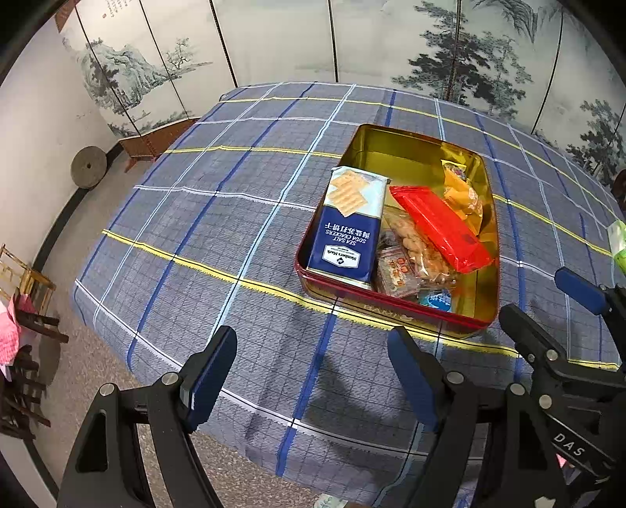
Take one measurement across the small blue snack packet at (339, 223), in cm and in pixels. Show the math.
True size: about 5.3 cm
Edge pixels: (319, 218), (378, 233)
Size in pixels = sqrt((378 - 319)^2 + (233 - 218)^2) = 61 px
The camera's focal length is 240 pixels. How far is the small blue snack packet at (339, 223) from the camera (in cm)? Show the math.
Distance = focal length * true size / size in pixels = 240 * 5.3 / 61 = 20.9 cm
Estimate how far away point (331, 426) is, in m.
0.168
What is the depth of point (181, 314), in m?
0.230
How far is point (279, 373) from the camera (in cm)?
19.3
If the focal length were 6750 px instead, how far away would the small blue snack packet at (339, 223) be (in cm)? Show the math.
Distance = focal length * true size / size in pixels = 6750 * 5.3 / 61 = 586.5 cm
